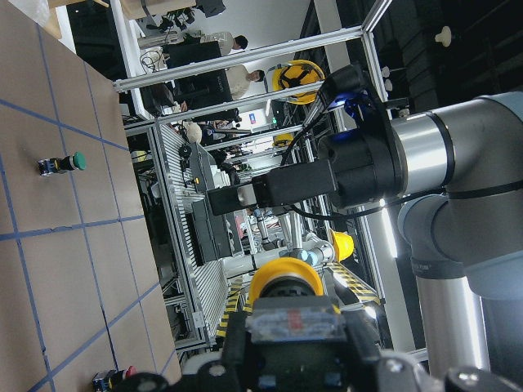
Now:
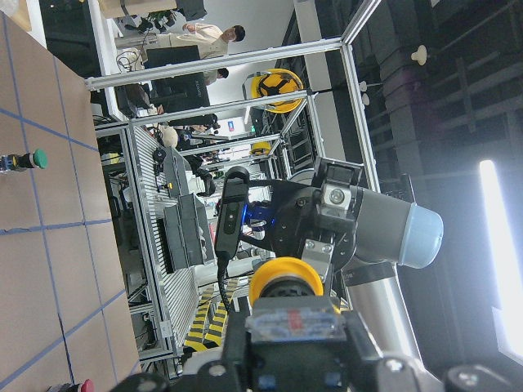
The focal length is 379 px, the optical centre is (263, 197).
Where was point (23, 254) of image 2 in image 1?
[67, 250]
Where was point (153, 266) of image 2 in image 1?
[184, 259]
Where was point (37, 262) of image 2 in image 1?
[80, 258]
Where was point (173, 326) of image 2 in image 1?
[205, 316]
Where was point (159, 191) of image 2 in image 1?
[187, 186]
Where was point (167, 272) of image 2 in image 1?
[198, 264]
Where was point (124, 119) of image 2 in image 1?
[150, 118]
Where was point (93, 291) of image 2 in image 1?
[131, 284]
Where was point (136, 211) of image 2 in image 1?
[166, 206]
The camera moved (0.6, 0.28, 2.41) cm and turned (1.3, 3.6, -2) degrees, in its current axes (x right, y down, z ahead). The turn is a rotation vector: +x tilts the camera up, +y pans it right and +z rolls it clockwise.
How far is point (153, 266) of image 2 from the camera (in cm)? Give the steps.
Match in image 1: (184, 259)
Lens distortion: small
With the camera's turn undone = (184, 259) rotated by (-1.3, -3.6, 2) degrees = (156, 266)
Parallax in x = 156 - 153 = 3 px, too small to triangulate
Depth: about 180.1 cm
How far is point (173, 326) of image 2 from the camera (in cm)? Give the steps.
Match in image 1: (205, 316)
Lens distortion: small
With the camera's turn undone = (205, 316) rotated by (-1.3, -3.6, 2) degrees = (175, 324)
Parallax in x = 175 - 173 = 2 px, too small to triangulate
Depth: about 190.2 cm
